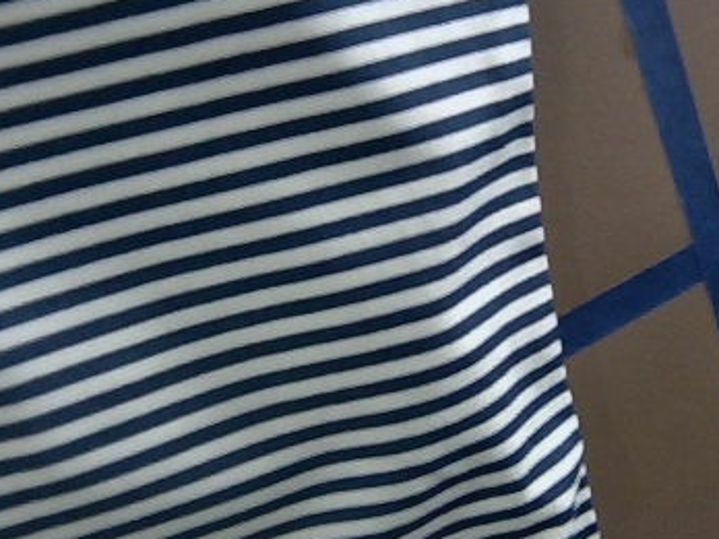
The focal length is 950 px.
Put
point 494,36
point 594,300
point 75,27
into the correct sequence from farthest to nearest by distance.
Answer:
point 594,300, point 494,36, point 75,27

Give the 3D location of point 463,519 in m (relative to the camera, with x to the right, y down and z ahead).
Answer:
(0.023, 0.056, 0.210)

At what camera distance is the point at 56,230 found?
0.175 meters

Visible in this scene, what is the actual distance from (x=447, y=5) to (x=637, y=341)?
9.0 cm

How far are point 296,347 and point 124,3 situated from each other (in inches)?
2.81

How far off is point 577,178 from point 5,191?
11.4 cm

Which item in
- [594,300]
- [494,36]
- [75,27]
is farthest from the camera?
[594,300]

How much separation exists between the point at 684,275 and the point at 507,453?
59 mm

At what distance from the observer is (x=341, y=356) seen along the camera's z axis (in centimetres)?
19.6

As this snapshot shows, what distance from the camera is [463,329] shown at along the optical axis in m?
0.198

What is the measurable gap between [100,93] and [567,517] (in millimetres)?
134

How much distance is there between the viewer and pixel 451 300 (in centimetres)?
19.6

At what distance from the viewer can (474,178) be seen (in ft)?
0.631

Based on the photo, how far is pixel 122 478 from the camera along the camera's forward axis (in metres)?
0.190

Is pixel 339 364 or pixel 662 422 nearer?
pixel 339 364

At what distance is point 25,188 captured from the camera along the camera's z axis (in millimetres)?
172

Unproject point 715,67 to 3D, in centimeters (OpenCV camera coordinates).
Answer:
(7.9, -4.5, 20.8)

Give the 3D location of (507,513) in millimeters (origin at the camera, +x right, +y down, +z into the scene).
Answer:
(33, 55, 211)

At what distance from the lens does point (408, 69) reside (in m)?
0.183

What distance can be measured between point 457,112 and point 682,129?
57 mm

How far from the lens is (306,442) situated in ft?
0.650

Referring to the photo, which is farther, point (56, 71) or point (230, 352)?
point (230, 352)

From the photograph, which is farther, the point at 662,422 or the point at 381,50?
the point at 662,422
